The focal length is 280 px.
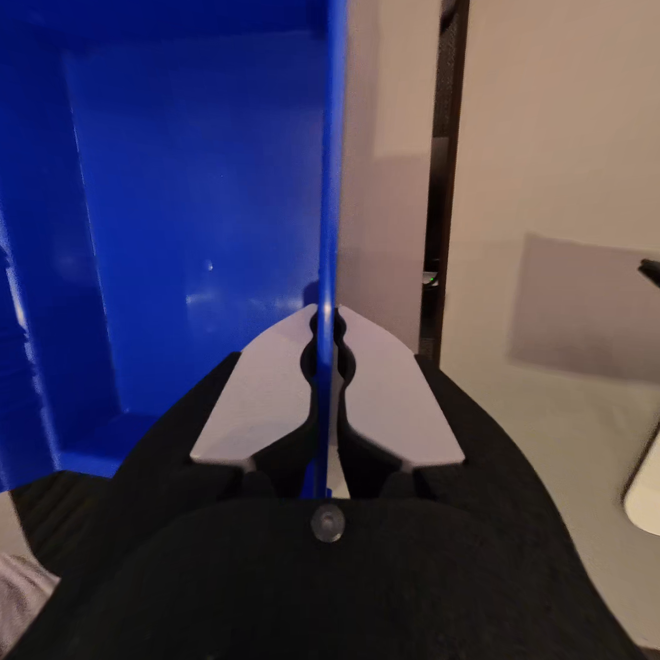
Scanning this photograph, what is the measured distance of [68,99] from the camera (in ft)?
0.60

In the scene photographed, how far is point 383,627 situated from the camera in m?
0.04

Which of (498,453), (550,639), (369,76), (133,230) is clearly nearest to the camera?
(550,639)

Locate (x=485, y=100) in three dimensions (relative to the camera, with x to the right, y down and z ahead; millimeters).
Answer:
(98, -144, 175)

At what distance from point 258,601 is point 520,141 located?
24.9 centimetres

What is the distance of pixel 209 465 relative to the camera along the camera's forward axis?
0.201ft

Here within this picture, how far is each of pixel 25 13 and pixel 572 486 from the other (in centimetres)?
48.5

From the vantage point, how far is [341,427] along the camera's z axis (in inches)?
2.81

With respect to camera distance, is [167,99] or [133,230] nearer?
[167,99]

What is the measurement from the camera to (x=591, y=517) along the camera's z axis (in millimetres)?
232

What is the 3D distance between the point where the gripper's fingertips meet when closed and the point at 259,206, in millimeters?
94

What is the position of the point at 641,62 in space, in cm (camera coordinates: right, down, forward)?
(17.9, -15.3, 15.9)

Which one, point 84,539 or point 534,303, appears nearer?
point 84,539

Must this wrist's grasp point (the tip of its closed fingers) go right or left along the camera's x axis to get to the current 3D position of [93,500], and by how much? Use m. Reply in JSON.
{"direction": "left", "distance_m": 0.216}

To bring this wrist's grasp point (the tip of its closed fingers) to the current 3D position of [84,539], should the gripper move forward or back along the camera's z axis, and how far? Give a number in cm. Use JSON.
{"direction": "back", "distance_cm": 9.3}

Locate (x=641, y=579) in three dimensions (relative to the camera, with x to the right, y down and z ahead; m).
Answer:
(0.269, 0.215, 0.239)

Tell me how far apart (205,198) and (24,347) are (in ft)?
0.49

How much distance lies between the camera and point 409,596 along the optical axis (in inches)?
1.61

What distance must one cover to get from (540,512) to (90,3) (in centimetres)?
29.0

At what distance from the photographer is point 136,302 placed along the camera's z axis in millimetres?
212

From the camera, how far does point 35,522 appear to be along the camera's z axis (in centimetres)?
27.6

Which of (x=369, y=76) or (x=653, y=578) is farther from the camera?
(x=653, y=578)

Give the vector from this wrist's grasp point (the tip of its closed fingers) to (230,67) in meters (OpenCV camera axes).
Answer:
(-0.059, -0.148, 0.023)

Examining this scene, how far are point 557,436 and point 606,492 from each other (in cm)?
6.5

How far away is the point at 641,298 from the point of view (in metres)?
0.19

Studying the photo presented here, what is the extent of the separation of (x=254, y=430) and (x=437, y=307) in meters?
0.18

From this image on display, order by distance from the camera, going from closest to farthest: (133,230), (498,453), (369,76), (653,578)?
(498,453) < (369,76) < (133,230) < (653,578)
